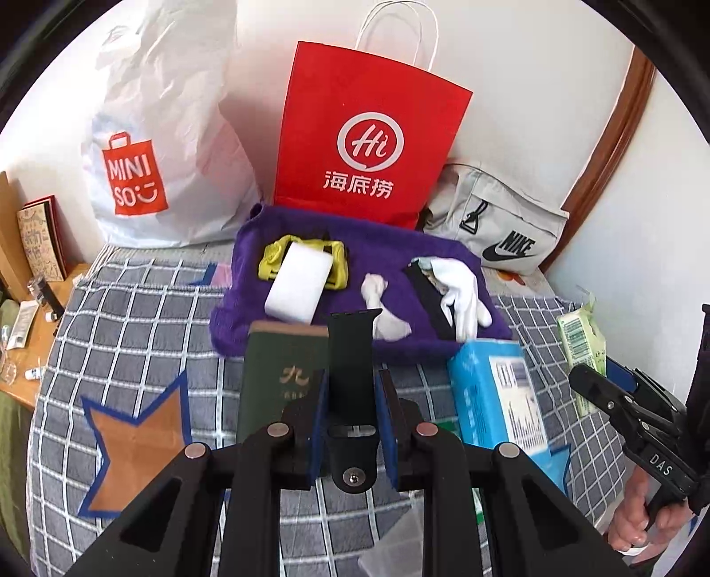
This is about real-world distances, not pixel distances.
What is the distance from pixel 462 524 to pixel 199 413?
0.762ft

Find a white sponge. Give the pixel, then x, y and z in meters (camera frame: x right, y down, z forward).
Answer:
(300, 284), at (-0.051, -0.024, 0.271)

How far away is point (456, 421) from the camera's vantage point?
26.7 cm

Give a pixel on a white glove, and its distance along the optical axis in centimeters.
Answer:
(462, 284), 32.3 centimeters

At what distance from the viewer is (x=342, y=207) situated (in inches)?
14.72

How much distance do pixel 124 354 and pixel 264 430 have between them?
24.7 centimetres

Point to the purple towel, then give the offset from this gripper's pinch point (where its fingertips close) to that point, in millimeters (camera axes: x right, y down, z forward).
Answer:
(400, 253), offset (76, -119, 279)

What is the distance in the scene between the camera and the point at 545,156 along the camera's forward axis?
43.0 cm

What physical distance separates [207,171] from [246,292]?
5.42 inches

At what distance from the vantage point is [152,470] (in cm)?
15.6

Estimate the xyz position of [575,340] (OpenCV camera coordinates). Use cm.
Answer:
(15.1, 2.1, 13.7)

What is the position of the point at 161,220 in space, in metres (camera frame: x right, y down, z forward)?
(-0.219, -0.102, 0.247)

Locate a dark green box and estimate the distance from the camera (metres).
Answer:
(280,377), 0.189 metres

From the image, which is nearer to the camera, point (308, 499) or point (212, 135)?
point (308, 499)

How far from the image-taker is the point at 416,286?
37.0 cm

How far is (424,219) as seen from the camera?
452 mm

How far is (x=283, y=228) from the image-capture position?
357 mm

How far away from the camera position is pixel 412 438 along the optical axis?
75 millimetres

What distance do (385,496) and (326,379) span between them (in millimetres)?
169

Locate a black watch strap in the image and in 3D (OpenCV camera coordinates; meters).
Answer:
[353,351], at (0.001, 0.019, 0.122)

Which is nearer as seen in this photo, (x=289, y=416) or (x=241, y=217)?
(x=289, y=416)

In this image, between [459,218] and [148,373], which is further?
[459,218]

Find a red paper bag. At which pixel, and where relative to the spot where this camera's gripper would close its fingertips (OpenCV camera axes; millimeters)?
(364,133), offset (17, -251, 157)
